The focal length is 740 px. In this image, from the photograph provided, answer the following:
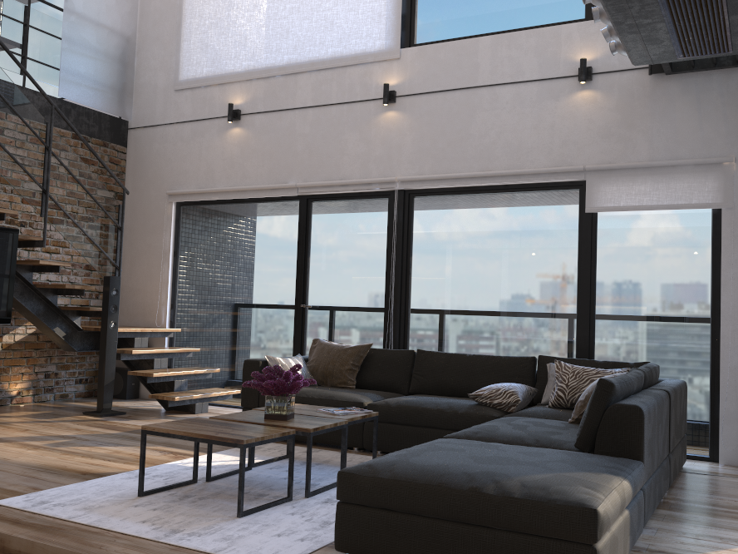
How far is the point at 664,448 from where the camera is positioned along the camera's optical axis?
12.8 ft

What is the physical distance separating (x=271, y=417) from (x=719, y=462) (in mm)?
3188

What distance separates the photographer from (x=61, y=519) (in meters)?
3.27

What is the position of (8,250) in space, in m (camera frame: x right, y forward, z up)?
(-2.78, 5.76, 0.20)

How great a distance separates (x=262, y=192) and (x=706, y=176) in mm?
3932

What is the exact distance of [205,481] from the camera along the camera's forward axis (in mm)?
4049

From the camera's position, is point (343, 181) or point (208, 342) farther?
point (208, 342)

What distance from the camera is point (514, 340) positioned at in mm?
5917

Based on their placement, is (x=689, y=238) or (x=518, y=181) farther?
(x=518, y=181)

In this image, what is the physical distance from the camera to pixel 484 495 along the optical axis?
101 inches

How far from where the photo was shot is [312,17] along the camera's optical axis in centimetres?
696

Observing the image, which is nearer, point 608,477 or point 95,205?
point 608,477

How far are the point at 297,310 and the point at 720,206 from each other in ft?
12.1

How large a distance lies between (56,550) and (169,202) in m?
5.20

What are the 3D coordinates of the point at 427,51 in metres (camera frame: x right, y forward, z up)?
(0.51, 6.37, 1.95)

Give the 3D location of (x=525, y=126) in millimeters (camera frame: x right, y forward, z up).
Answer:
(1261, 5899, 1207)

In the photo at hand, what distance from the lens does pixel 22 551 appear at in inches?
118

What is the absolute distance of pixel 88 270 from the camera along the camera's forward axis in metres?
7.60

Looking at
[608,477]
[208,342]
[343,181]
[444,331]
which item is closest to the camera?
[608,477]

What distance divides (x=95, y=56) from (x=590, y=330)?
18.3 feet

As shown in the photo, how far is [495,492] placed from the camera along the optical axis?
2.56 m

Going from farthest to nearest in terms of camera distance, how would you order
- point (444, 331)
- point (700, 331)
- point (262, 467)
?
1. point (444, 331)
2. point (700, 331)
3. point (262, 467)

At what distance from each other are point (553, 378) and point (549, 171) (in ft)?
5.54
